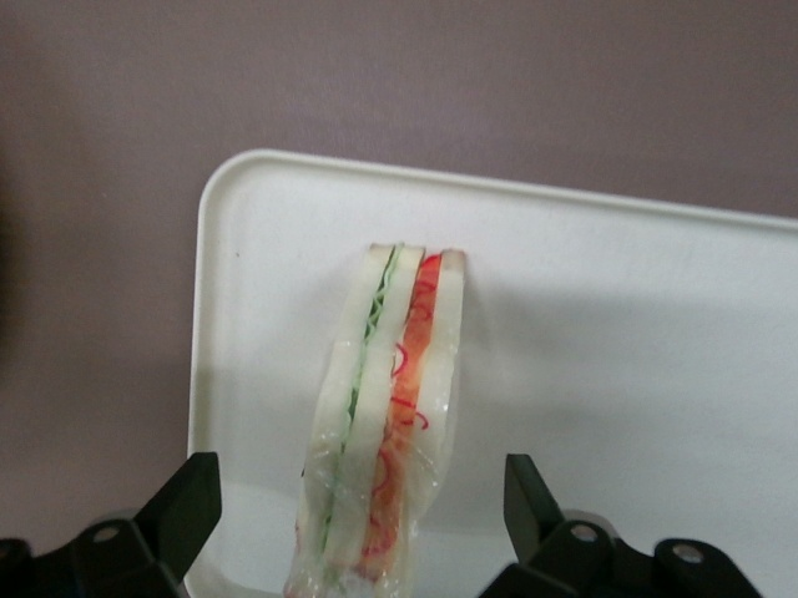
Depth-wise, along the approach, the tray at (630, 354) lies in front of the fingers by 7.2 cm.
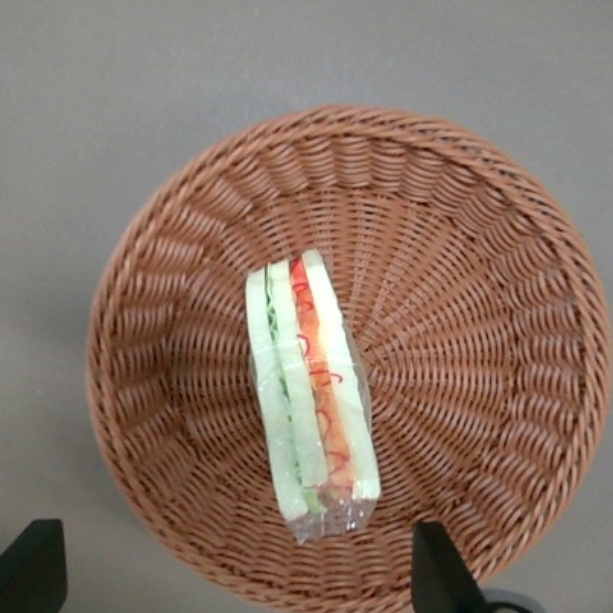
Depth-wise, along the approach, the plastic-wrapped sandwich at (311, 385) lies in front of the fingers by 13.0 cm.
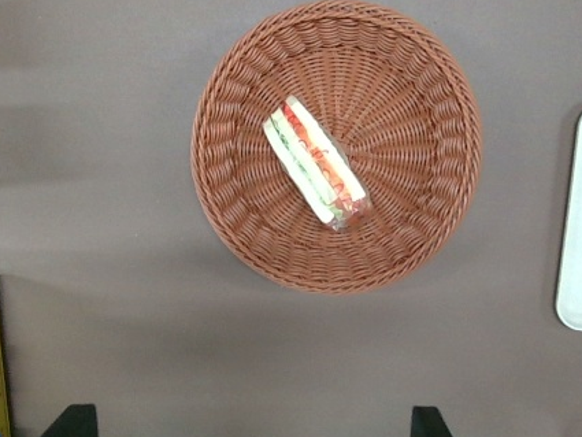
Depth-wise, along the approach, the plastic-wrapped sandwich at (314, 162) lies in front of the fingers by 35.4 cm.
